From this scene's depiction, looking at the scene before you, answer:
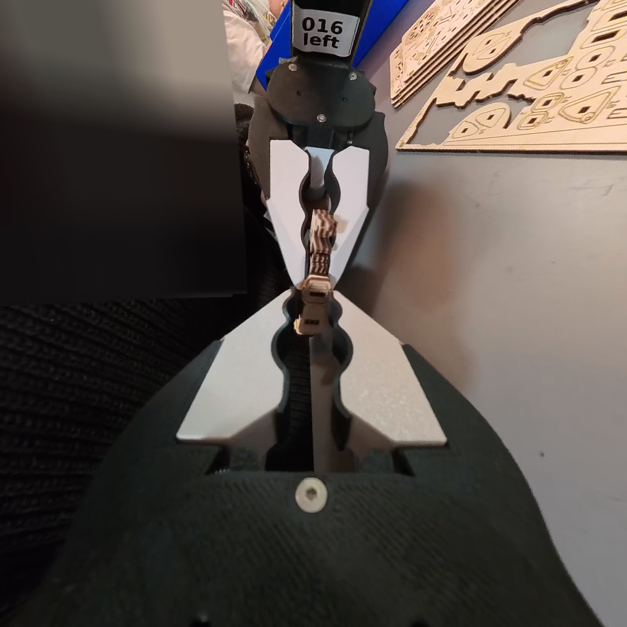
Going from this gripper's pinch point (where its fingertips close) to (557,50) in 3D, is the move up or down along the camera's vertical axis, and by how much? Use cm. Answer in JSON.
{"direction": "up", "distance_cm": 13.0}

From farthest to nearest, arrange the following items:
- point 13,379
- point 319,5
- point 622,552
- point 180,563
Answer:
point 319,5 → point 13,379 → point 622,552 → point 180,563

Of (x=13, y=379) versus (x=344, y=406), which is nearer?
(x=344, y=406)

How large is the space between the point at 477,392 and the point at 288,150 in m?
0.171

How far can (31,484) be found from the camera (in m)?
0.113

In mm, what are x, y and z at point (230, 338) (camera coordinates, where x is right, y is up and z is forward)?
(-30, -9, 95)

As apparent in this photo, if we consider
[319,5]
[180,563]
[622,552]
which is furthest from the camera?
[319,5]

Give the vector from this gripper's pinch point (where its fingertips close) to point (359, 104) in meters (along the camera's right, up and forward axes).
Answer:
(0.030, 0.124, 0.022)

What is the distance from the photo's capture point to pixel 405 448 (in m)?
0.062

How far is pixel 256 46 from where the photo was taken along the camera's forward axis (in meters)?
0.766

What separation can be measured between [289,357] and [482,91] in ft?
0.735

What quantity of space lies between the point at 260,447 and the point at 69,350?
12.8 cm

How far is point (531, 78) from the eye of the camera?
14.7 cm

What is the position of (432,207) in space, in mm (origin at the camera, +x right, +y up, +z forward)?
(76, 68, 169)

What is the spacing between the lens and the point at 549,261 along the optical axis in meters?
0.110

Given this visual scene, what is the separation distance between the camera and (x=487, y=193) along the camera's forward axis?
144 mm

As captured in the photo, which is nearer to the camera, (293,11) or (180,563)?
(180,563)

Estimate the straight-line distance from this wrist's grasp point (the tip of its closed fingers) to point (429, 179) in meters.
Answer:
0.115

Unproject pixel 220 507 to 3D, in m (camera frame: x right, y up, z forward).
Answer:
(-0.017, -0.035, 0.048)

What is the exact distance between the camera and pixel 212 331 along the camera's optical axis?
8.07 inches

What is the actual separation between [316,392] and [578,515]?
0.426 feet

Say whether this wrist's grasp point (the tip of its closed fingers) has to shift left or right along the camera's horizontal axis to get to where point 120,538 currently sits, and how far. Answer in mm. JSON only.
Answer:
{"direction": "left", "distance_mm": 33}

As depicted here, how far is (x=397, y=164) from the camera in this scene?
21.6cm

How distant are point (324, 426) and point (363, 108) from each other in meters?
0.209

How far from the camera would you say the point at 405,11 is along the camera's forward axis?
12.58 inches

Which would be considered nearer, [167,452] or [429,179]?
[167,452]
